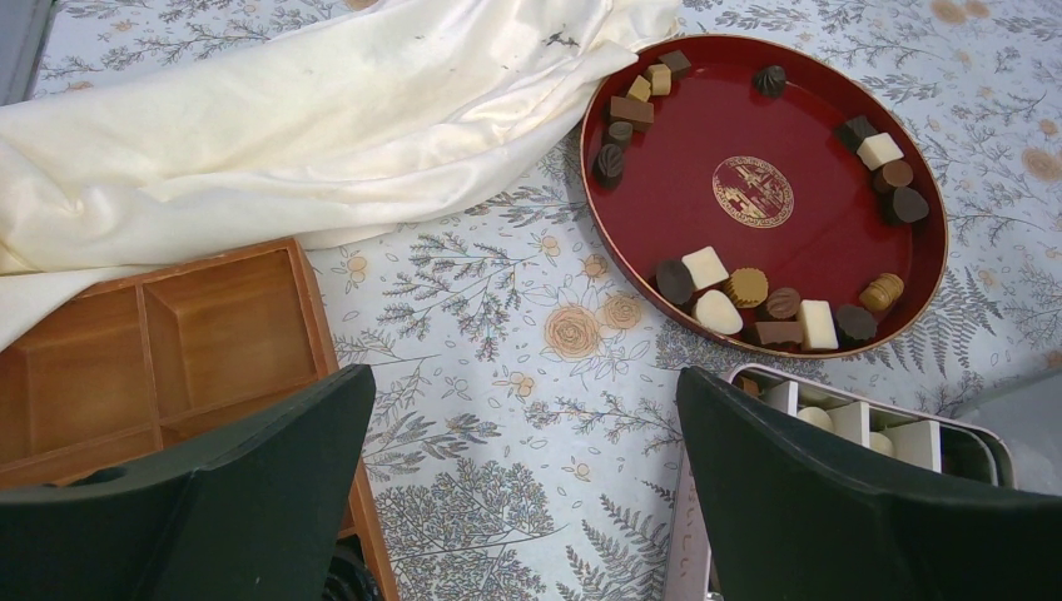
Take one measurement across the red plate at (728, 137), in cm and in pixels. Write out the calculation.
Physical size ≈ 29.6 cm
Opposite edges: (582, 145), (945, 249)
Size in pixels = √((945 - 582)² + (249 - 145)²) = 378 px
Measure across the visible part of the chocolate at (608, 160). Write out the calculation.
Physical size ≈ 3.5 cm
Opposite edges: (608, 144), (608, 188)
Size in pixels = 188 - 144 = 44 px
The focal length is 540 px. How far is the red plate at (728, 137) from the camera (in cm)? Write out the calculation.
Distance from the camera = focal length · physical size / size in pixels = 540 · 29.6 / 378 = 42.3 cm
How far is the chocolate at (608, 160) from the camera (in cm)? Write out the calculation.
Distance from the camera = focal length · physical size / size in pixels = 540 · 3.5 / 44 = 43.0 cm
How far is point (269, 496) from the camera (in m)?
0.091
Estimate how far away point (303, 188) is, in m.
0.333
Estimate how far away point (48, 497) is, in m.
0.052
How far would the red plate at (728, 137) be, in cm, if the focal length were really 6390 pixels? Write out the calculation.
Distance from the camera = focal length · physical size / size in pixels = 6390 · 29.6 / 378 = 500.4 cm
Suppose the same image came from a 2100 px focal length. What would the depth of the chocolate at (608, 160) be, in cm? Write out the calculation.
Distance from the camera = focal length · physical size / size in pixels = 2100 · 3.5 / 44 = 167.0 cm
